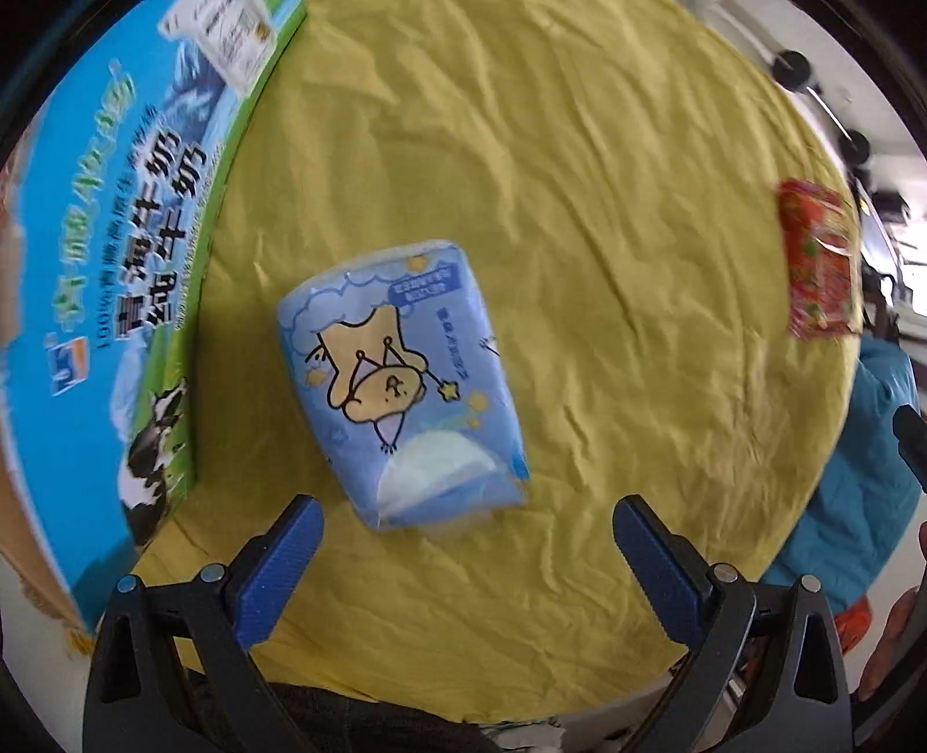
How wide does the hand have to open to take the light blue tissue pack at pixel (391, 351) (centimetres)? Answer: The estimated width of the light blue tissue pack at pixel (391, 351) is 6.4 cm.
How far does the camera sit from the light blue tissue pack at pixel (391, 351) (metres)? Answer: The distance between the lens and the light blue tissue pack at pixel (391, 351) is 0.103 m.
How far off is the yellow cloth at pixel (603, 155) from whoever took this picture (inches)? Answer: The yellow cloth at pixel (603, 155) is at a depth of 4.6 in.
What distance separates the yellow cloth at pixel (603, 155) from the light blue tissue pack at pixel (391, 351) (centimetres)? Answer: Taking depth into account, the yellow cloth at pixel (603, 155) and the light blue tissue pack at pixel (391, 351) are 11.9 cm apart.
